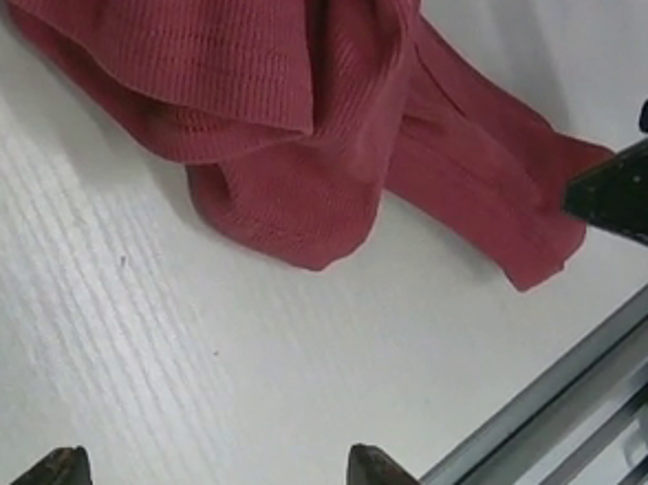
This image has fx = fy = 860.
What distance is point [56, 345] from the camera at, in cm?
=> About 23.7 cm from the camera.
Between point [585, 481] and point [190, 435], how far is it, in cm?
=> I get 19.7 cm.
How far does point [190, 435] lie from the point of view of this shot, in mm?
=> That's 262 mm.
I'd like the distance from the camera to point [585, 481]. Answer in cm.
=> Around 37.8 cm.
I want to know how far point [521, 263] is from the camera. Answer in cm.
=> The depth is 32.3 cm.
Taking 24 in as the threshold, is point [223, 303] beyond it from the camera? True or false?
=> false
